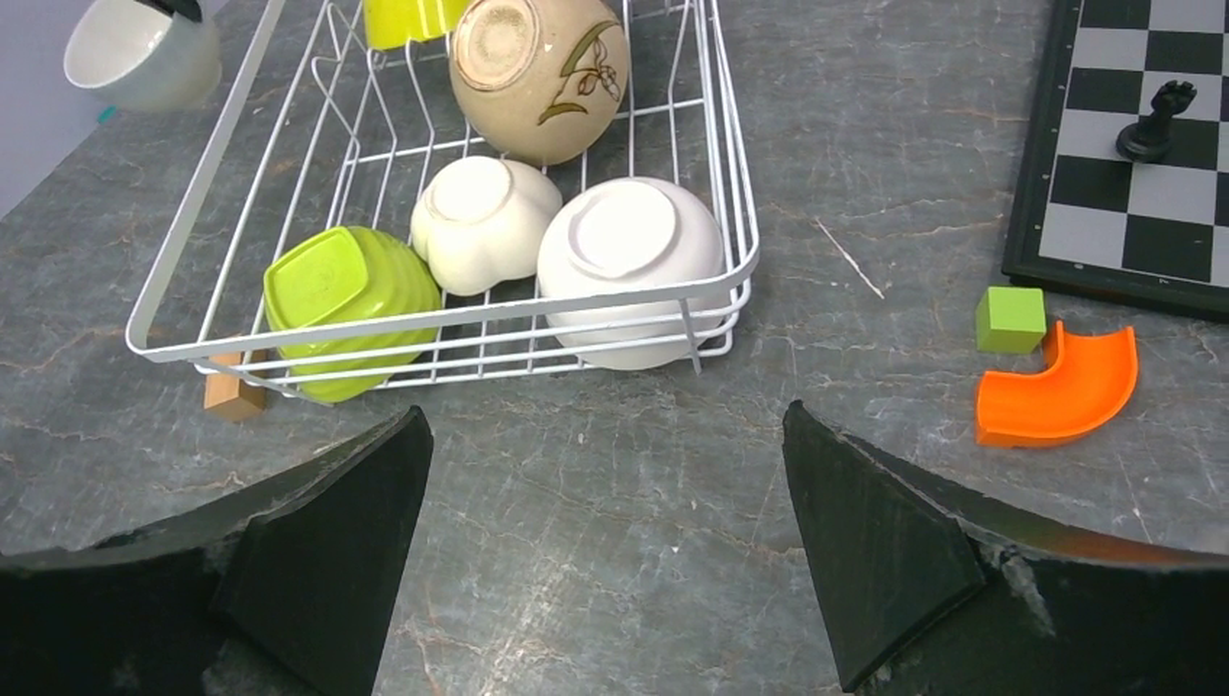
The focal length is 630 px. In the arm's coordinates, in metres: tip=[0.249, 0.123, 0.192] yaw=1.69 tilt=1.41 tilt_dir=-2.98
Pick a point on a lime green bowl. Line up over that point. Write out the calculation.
Lime green bowl: pixel (351, 276)
Going straight down, the gripper lands at: (689, 567)
Error right in the picture ≈ -0.172 m
Error up in the picture ≈ 0.150 m
Picture right, in the arm's axes = (cos(yaw), sin(yaw)) = (cos(1.69), sin(1.69)) = (-0.119, 0.993)
Picture up, in the arm's axes = (-sin(yaw), cos(yaw)) = (-0.993, -0.119)
Move = error right × picture right + error up × picture up = -0.172 × (-0.119, 0.993) + 0.150 × (-0.993, -0.119) = (-0.128, -0.189) m
Goal = tip + move = (0.249, 0.123) + (-0.128, -0.189) = (0.121, -0.066) m
Length of the move = √((-0.128)² + (-0.189)²) = 0.228 m
Already lined up (within 0.02 m)? 0.228 ≥ 0.02, so no
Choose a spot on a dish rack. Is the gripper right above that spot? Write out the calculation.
Dish rack: pixel (676, 115)
Going straight down, the gripper lands at: (689, 567)
Error right in the picture ≈ 0.009 m (measured parallel to the ground, though from here the point appears left of the landing spot)
Error up in the picture ≈ 0.314 m
Picture right, in the arm's axes = (cos(yaw), sin(yaw)) = (cos(1.69), sin(1.69)) = (-0.119, 0.993)
Picture up, in the arm's axes = (-sin(yaw), cos(yaw)) = (-0.993, -0.119)
Move = error right × picture right + error up × picture up = 0.009 × (-0.119, 0.993) + 0.314 × (-0.993, -0.119) = (-0.313, -0.028) m
Goal = tip + move = (0.249, 0.123) + (-0.313, -0.028) = (-0.064, 0.095) m
Length of the move = √((-0.313)² + (-0.028)²) = 0.314 m
Lined up (within 0.02 m)? 0.314 ≥ 0.02, so no
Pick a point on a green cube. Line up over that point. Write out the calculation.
Green cube: pixel (1013, 305)
Going straight down, the gripper lands at: (689, 567)
Error right in the picture ≈ 0.170 m
Error up in the picture ≈ 0.113 m
Picture right, in the arm's axes = (cos(yaw), sin(yaw)) = (cos(1.69), sin(1.69)) = (-0.119, 0.993)
Picture up, in the arm's axes = (-sin(yaw), cos(yaw)) = (-0.993, -0.119)
Move = error right × picture right + error up × picture up = 0.170 × (-0.119, 0.993) + 0.113 × (-0.993, -0.119) = (-0.132, 0.155) m
Goal = tip + move = (0.249, 0.123) + (-0.132, 0.155) = (0.117, 0.278) m
Length of the move = √((-0.132)² + 0.155²) = 0.204 m
Already lined up (within 0.02 m)? 0.204 ≥ 0.02, so no
